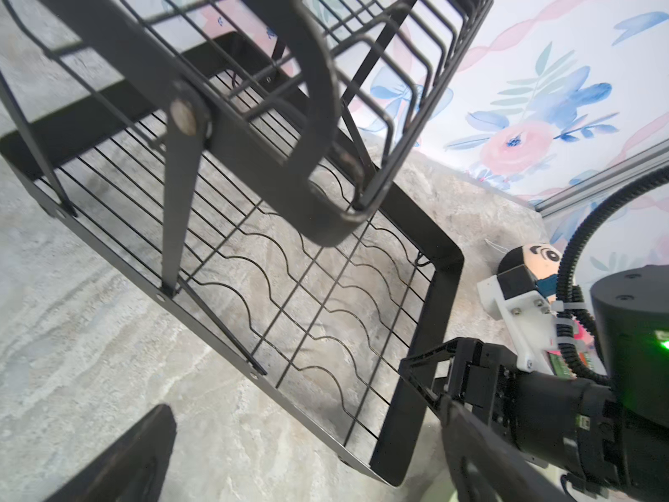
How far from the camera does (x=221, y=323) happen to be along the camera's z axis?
0.276 meters

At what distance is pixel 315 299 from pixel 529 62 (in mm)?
462

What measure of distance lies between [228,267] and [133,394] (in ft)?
0.440

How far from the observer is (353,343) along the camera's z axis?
34.3 cm

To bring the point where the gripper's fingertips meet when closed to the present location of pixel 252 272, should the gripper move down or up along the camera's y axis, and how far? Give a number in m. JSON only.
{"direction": "up", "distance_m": 0.028}

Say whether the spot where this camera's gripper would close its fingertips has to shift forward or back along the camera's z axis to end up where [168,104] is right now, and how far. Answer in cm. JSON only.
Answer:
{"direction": "back", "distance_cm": 1.7}

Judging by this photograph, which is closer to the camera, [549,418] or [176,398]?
[549,418]

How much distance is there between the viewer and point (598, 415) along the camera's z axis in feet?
0.586

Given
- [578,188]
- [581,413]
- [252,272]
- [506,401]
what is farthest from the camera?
[578,188]

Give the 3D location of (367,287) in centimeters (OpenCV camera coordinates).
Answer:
(4.2, 4.6, 38.0)

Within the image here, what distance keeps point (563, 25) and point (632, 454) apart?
48.1 centimetres

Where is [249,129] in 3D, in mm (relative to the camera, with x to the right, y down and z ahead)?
(-24, -31, 75)

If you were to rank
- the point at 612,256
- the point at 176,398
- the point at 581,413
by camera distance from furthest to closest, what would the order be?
the point at 612,256 > the point at 176,398 > the point at 581,413

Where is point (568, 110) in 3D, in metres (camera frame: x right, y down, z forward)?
(0.403, -0.228, 0.529)

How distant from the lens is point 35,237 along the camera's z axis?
8.81 inches

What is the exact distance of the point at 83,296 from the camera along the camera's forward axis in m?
0.228

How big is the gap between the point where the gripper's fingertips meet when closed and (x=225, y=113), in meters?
0.091

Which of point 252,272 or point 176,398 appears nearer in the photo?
point 176,398

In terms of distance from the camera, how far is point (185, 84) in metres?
0.071

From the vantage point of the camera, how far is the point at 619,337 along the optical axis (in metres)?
0.156

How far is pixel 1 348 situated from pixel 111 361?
74 millimetres

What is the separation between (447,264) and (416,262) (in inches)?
1.84

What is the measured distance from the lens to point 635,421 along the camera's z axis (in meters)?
0.167

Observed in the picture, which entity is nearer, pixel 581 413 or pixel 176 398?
pixel 581 413

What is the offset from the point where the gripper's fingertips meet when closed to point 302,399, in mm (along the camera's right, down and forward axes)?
(-26, 95, 198)

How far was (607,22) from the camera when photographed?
0.412 meters

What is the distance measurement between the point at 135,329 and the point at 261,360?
4.76 inches
